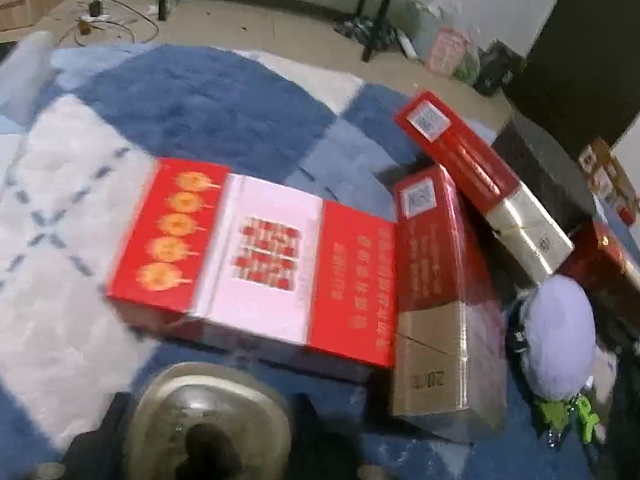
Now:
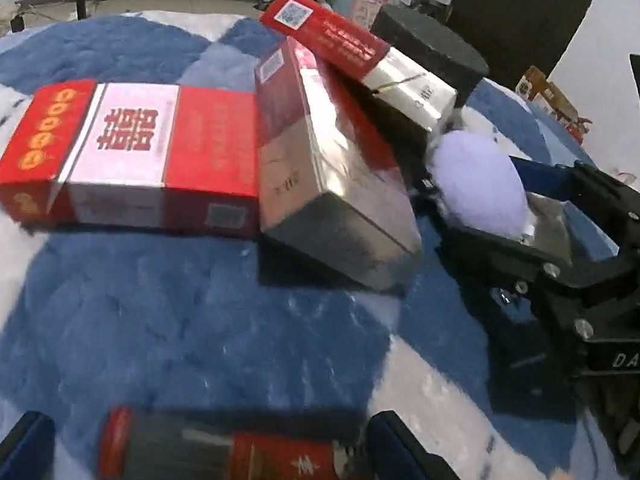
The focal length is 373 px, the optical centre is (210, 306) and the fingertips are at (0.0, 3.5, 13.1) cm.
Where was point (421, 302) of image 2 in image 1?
[484, 449]
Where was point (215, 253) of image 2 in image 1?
[328, 398]
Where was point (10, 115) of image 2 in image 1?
[112, 167]
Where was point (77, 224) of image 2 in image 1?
[193, 343]
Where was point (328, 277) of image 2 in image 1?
[423, 433]
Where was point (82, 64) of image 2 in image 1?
[195, 115]
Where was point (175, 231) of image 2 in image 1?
[294, 368]
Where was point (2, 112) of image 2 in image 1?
[102, 159]
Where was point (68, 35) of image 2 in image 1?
[173, 66]
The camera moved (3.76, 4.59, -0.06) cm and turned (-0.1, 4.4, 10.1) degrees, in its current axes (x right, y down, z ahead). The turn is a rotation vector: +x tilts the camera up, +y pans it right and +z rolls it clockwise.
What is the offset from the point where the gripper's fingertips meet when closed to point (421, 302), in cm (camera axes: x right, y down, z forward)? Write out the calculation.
Same point in image 1: (484, 449)
Lens distortion: too large to triangulate
Depth: about 13.6 cm
Right of the camera: about 8.7 cm
Down from the camera: about -0.1 cm
Offset = (right, down, depth) - fingertips = (8.7, -0.1, 13.6) - (0.0, 3.5, 13.1) = (8.7, -3.6, 0.5) cm
Between the fingers? no
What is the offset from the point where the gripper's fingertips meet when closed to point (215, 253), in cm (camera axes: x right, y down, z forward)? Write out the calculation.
Same point in image 1: (328, 398)
Lens distortion: small
Without the rotation = (328, 398) rotated by (0.1, -4.4, -10.1) degrees = (311, 376)
Shift in y = 376 - 253 = 123 px
Pixels from centre = 376 - 306 = 70 px
Depth = (focal length * move down - pixels from centre * move ahead) / shift = (373 * 4.59 - 70 * (-0.06)) / 123 = (1712.07 - (-4.2)) / 123 = 1716.27 / 123 = 14.0 cm
Right of the camera = (x - centre x) * depth / focal length = (215 - 210) * 14.0 / 373 = 0.2 cm
Down from the camera = (y - centre y) * depth / focal length = (253 - 306) * 14.0 / 373 = -2.0 cm
Offset = (right, down, depth) - fingertips = (0.2, -2.0, 14.0) - (0.0, 3.5, 13.1) = (0.2, -5.5, 0.9) cm
Between the fingers? no
